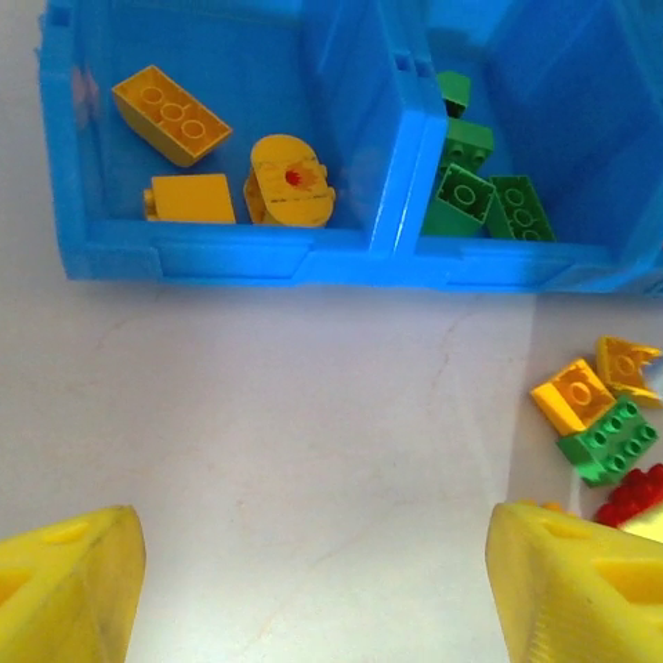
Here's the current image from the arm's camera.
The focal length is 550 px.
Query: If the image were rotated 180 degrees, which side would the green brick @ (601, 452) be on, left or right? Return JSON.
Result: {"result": "left"}
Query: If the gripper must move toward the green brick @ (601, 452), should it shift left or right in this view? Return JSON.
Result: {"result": "right"}
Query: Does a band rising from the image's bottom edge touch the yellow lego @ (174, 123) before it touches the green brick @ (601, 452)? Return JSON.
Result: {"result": "no"}
